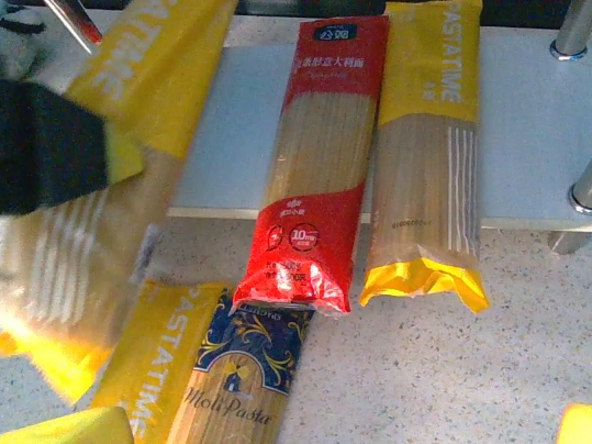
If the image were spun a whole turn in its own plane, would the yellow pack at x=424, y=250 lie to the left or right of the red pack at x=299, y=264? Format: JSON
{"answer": "right"}

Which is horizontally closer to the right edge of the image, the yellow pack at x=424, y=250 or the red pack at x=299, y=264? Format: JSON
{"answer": "the yellow pack"}

